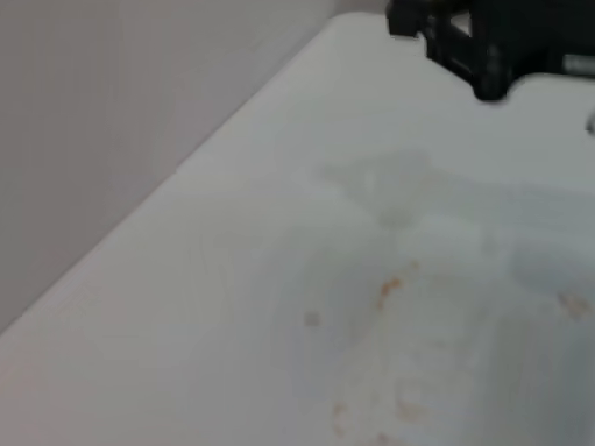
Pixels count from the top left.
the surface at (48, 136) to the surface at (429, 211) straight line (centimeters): 26.4
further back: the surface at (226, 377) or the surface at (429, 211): surface at (429, 211)
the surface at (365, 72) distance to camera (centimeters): 69.4
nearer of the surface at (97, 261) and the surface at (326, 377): surface at (326, 377)
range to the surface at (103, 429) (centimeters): 38.8
